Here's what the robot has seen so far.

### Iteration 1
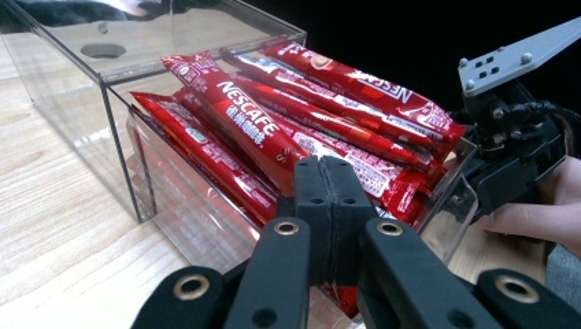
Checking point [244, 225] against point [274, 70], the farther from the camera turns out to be point [274, 70].
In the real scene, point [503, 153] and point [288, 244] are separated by 0.212 meters, point to point.

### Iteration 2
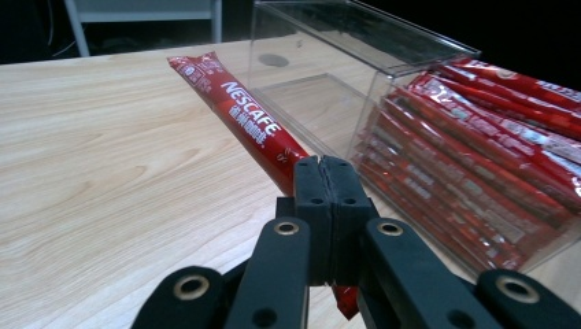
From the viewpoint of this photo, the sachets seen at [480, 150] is 0.199 meters away.
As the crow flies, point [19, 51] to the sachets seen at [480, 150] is 1.342 meters.
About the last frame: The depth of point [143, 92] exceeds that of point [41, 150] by 0.091 meters.
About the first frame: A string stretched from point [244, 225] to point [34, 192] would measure 0.186 meters.

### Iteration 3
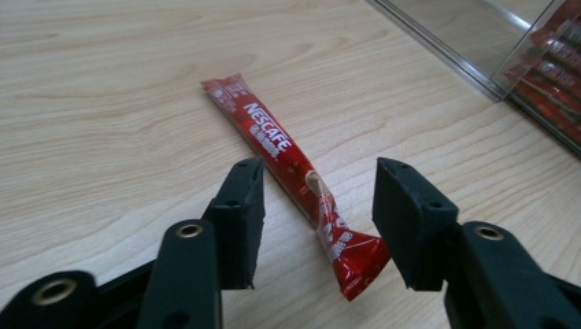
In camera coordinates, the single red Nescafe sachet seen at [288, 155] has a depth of 0.144 meters.
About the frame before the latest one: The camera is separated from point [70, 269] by 0.183 meters.
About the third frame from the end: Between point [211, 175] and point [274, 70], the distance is 0.086 meters.
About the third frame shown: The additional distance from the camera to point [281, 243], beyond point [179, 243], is 0.070 meters.
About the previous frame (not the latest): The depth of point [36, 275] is 0.177 meters.
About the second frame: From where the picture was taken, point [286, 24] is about 0.284 meters away.
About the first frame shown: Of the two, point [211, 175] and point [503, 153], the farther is point [503, 153].
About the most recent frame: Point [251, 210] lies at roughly 0.080 meters from the camera.
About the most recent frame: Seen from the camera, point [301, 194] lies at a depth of 0.138 meters.
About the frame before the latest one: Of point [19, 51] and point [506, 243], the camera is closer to point [506, 243].
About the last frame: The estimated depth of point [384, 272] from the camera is 0.132 meters.
